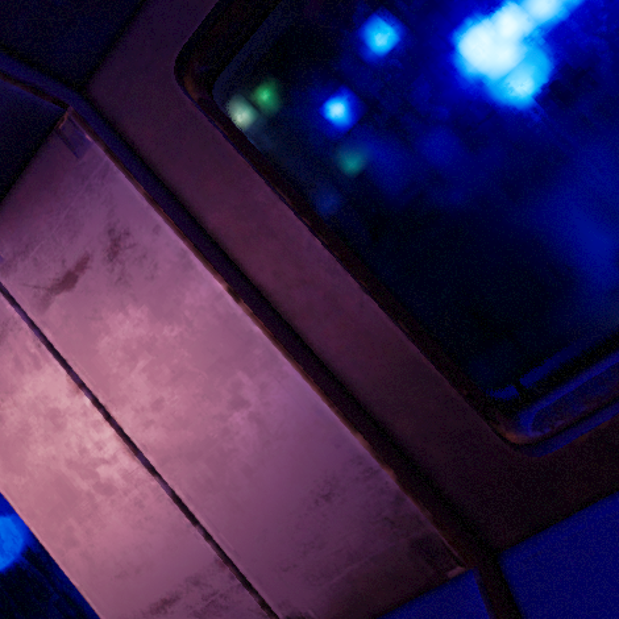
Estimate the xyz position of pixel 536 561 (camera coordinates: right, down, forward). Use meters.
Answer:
(0.44, 0.49, 0.91)

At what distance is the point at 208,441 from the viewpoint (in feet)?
2.99

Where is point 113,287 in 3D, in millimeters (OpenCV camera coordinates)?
(-426, -48, 874)

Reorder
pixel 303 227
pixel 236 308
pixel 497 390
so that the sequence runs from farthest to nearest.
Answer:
1. pixel 497 390
2. pixel 303 227
3. pixel 236 308

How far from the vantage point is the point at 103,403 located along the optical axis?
94cm

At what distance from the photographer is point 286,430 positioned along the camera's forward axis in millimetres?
871

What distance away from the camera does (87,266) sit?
0.87 m

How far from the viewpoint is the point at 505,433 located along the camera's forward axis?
3.26 feet

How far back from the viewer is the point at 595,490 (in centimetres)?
91

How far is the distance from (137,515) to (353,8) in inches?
50.5

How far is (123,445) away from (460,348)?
829 mm

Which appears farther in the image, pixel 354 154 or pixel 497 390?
pixel 497 390

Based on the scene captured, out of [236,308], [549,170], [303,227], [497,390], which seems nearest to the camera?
[236,308]

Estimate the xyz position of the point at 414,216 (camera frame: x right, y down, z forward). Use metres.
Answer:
(0.24, -0.22, 1.02)

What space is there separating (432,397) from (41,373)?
2.93ft

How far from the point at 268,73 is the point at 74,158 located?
51cm

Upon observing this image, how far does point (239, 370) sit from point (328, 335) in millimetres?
211

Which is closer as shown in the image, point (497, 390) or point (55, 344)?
point (55, 344)

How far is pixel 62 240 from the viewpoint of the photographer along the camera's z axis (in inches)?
34.3

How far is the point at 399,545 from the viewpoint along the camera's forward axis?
0.88 metres

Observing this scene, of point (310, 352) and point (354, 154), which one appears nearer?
point (310, 352)

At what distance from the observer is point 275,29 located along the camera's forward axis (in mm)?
974

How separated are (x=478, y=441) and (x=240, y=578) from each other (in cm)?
60
